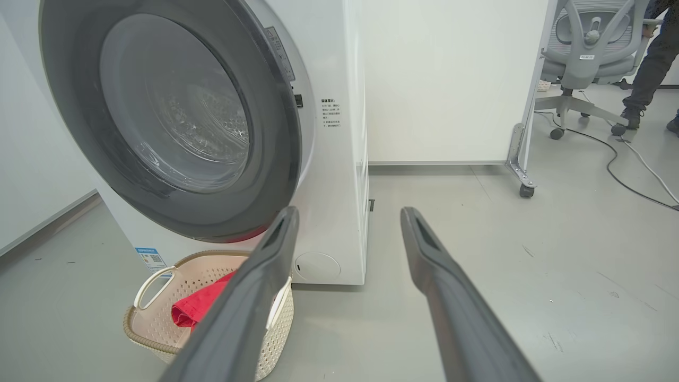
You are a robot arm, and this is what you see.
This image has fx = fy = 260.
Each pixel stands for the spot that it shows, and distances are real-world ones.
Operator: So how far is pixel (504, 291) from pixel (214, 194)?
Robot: About 26.6 in
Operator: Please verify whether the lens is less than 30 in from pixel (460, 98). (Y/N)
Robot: N
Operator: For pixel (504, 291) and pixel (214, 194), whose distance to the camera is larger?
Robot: Pixel (504, 291)
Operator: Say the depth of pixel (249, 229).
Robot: About 19.4 in
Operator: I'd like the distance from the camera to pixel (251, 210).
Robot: About 18.8 in
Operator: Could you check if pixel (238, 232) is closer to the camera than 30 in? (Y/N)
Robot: Y
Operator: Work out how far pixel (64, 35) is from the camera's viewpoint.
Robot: About 14.7 in
